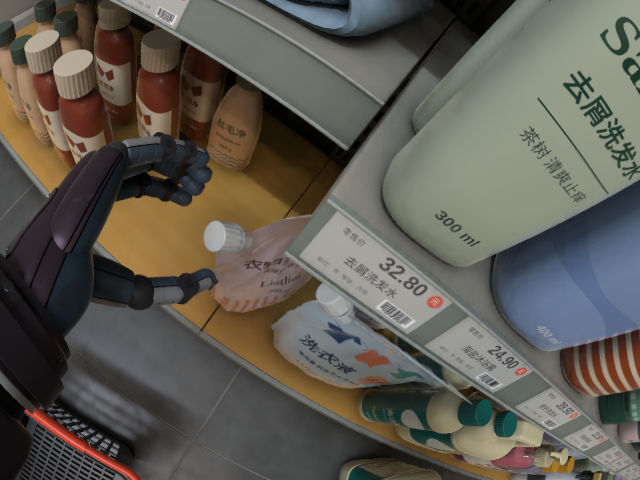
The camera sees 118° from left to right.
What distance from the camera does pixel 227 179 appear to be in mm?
497

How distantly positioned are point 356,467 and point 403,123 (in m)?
0.575

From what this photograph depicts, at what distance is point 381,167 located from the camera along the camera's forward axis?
11.8cm

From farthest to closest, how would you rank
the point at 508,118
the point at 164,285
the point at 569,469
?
the point at 569,469 → the point at 164,285 → the point at 508,118

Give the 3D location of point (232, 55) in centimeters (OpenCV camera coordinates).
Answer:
(-4.3, -9.0, 13.0)

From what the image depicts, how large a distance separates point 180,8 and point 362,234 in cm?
14.9

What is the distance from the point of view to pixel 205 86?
0.386m

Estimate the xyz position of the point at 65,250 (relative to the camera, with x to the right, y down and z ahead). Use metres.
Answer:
(-0.090, 0.004, 0.084)

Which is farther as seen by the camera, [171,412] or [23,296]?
[171,412]

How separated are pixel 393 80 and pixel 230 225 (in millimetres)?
137

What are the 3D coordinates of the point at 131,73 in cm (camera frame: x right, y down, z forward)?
(-28.5, -25.1, 36.4)

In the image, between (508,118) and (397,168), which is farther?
(397,168)

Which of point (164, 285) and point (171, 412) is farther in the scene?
point (171, 412)

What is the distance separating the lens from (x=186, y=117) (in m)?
0.452

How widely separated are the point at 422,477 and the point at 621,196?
1.721ft

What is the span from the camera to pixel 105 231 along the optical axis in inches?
15.03

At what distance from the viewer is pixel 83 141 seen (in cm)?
28.5

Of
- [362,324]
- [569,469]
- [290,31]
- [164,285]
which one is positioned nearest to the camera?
[290,31]

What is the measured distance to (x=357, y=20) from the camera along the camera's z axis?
0.123 metres

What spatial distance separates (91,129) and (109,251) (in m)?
0.179

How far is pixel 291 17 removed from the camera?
0.442 ft

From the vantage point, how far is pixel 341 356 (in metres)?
0.326

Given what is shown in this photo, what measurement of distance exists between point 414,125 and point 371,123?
0.399m
